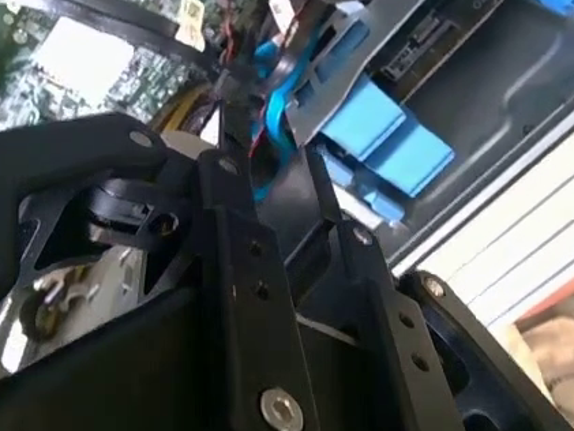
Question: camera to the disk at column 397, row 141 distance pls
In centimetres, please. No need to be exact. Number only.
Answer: 22

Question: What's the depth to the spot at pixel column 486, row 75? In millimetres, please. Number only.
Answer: 259

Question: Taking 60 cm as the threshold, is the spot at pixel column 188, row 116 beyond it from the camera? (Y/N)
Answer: N.

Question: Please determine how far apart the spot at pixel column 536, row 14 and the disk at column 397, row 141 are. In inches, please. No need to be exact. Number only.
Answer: 4

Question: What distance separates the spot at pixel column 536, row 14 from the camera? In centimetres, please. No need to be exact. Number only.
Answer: 25

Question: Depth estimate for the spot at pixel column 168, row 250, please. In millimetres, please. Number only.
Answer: 107

